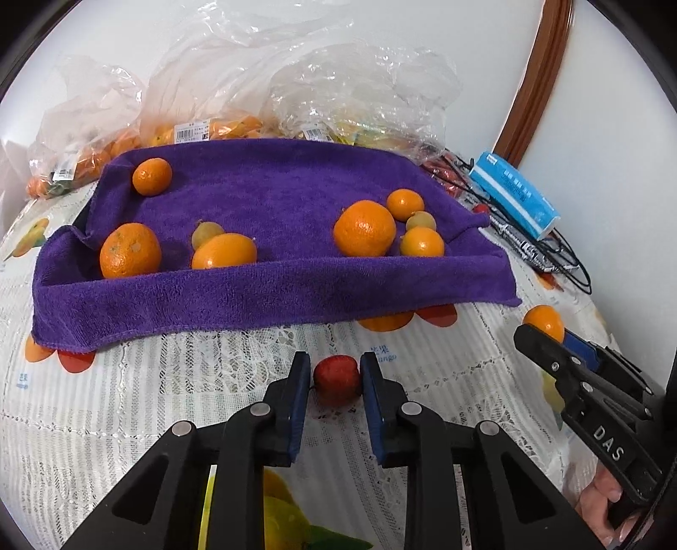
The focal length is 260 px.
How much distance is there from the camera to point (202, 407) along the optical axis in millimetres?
103

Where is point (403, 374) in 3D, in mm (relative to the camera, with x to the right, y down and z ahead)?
(39, 46, 139)

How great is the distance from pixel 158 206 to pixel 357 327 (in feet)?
0.646

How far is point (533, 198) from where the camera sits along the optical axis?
0.274 metres

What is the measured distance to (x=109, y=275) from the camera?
0.348 feet

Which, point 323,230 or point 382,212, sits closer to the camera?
point 382,212

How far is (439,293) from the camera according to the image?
167mm

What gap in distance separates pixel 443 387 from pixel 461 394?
1.4 cm

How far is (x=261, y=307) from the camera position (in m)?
0.128

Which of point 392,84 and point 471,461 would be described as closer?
point 471,461

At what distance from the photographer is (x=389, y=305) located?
0.158 meters

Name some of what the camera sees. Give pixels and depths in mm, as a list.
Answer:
- purple towel (271, 292): 124 mm
- large orange (364, 229): 158 mm
- small red fruit (337, 375): 112 mm

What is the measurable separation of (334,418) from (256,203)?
0.179 meters

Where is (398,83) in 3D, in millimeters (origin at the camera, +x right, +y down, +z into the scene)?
(73, -235, 214)

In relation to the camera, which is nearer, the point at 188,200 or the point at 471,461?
the point at 471,461

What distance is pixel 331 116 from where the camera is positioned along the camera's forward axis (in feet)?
0.850

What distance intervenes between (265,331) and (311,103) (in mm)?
266

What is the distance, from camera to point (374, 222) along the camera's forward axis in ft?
0.521
